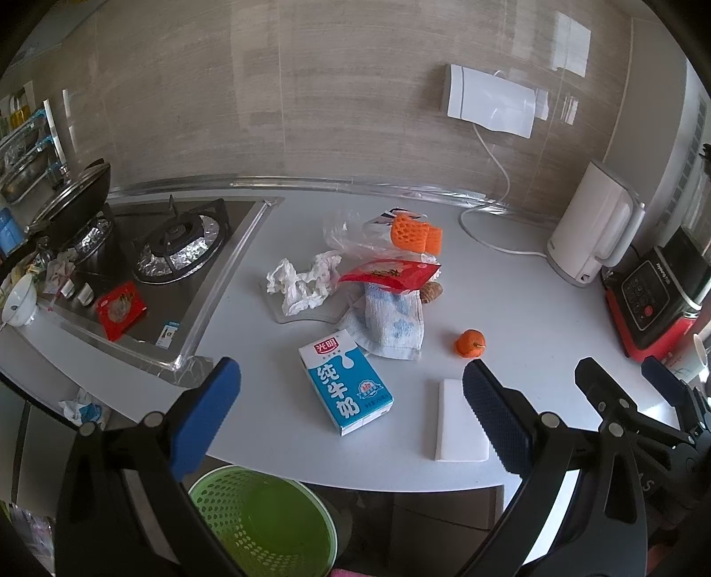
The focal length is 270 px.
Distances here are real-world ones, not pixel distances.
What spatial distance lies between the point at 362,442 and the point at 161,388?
27.1 cm

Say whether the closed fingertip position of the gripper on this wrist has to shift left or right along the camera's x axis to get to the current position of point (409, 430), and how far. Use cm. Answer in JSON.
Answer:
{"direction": "right", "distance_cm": 6.7}

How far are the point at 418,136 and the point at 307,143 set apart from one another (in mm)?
242

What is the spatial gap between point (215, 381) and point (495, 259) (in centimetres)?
52.3

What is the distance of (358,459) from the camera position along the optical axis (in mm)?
256

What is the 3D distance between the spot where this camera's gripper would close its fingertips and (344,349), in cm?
17.6

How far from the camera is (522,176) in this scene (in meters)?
0.513

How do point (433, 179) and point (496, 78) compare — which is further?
point (433, 179)

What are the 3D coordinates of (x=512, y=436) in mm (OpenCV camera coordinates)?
(51, 47, 66)

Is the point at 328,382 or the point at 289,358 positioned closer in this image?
the point at 328,382

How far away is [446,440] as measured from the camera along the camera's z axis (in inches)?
10.12

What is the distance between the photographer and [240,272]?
432 mm

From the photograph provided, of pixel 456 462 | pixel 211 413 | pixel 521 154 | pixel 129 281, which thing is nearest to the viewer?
pixel 211 413

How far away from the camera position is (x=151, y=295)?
1.248 ft

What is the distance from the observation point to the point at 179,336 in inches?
13.19

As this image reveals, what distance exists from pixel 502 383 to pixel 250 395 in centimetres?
32.7

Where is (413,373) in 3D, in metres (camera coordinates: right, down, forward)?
(0.080, 0.106, 0.329)

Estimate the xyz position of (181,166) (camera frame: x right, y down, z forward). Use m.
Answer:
(-0.465, -0.339, 0.595)

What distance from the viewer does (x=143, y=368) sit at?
30.1 centimetres

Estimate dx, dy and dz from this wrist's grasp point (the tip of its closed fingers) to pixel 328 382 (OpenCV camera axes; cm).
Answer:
(-2.3, 6.4, 14.5)

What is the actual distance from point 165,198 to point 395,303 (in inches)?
27.09

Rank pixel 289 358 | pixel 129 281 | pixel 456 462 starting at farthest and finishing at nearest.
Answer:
pixel 129 281 > pixel 289 358 > pixel 456 462

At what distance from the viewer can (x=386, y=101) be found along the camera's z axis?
0.452 m

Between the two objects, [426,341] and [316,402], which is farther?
[426,341]

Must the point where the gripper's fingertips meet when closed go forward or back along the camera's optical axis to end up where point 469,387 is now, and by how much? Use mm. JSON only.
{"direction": "back", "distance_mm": 27}

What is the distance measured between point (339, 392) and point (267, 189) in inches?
20.85

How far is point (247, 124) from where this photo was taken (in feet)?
1.674
